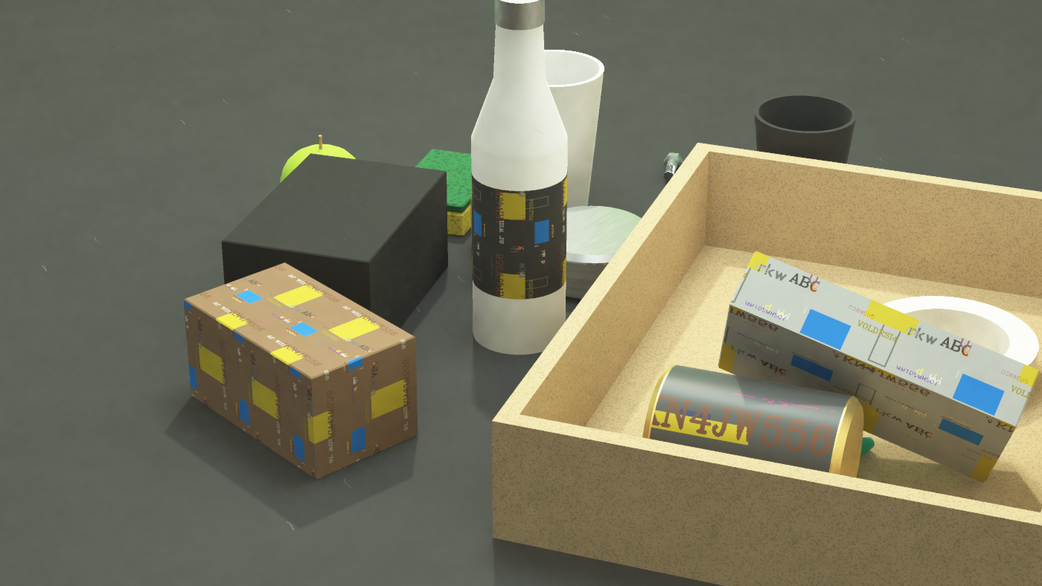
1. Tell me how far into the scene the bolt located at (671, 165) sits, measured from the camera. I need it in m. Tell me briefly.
Roughly 1.60 m from the viewpoint.
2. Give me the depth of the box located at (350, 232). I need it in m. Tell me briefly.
The camera is 1.35 m from the box located at (350, 232).
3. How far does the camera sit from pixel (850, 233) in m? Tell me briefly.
The depth is 1.45 m.
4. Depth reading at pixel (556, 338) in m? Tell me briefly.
Around 1.22 m.
